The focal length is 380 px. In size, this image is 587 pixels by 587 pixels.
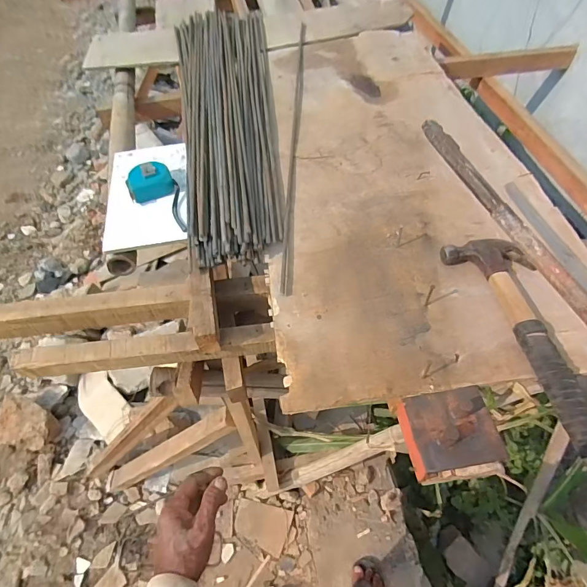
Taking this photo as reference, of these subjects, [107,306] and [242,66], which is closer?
[107,306]

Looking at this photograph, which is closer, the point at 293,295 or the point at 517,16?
the point at 293,295

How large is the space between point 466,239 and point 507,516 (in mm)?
1278

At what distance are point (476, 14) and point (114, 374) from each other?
6.708ft

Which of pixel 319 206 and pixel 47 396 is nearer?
pixel 319 206

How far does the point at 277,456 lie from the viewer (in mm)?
1395

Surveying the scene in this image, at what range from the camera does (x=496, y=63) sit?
1.171 m

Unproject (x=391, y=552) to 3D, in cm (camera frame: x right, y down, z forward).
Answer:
(31.1, 82.3, 121.8)

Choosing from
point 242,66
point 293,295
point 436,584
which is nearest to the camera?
point 293,295

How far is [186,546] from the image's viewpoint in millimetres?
441

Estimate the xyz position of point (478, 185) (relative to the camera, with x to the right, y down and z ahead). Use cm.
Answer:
(21.7, -12.7, 44.9)

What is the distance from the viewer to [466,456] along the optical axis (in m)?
0.443

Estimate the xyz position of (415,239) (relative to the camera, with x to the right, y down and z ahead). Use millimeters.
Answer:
(202, -90, 633)

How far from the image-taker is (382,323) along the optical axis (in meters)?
0.550

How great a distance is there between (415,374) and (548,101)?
129.9cm

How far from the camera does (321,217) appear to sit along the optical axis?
0.673 m

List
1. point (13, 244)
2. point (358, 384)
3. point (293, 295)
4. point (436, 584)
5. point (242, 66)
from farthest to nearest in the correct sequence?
point (13, 244) > point (436, 584) > point (242, 66) > point (293, 295) > point (358, 384)

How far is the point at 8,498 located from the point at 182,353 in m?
1.250

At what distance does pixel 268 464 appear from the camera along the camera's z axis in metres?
1.269

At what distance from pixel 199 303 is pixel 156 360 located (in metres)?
0.125

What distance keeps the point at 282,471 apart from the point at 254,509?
15.2 cm

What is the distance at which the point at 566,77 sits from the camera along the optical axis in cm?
121.9

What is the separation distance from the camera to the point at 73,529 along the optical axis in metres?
1.270
